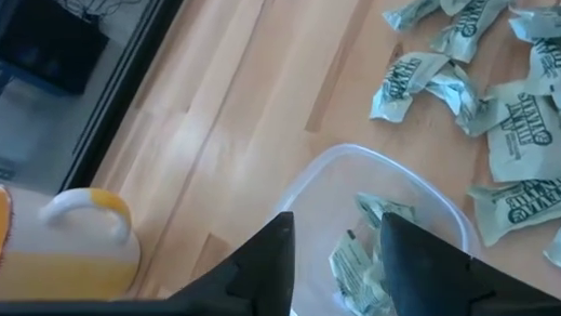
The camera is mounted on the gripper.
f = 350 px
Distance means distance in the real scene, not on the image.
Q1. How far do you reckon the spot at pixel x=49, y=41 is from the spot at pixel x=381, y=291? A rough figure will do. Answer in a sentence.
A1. The estimated distance from the spot at pixel x=381, y=291 to the spot at pixel x=49, y=41 is 263 centimeters.

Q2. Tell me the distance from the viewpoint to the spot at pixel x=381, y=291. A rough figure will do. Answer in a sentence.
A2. The depth at the spot at pixel x=381, y=291 is 17 centimeters.

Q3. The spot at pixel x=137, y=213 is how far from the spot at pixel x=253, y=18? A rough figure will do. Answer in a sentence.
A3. The actual distance between the spot at pixel x=253, y=18 and the spot at pixel x=137, y=213 is close to 21 centimeters.

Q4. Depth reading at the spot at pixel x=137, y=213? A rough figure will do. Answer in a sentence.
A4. Relative to the camera, the spot at pixel x=137, y=213 sits at a depth of 32 centimeters.

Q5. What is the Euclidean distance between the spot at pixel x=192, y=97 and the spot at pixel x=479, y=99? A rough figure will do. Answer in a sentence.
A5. Measured in 3D, the distance from the spot at pixel x=192, y=97 to the spot at pixel x=479, y=99 is 25 centimeters.

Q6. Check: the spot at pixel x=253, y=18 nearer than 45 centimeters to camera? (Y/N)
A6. Y.

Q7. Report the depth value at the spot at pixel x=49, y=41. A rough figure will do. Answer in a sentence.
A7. The spot at pixel x=49, y=41 lies at roughly 223 centimeters from the camera.

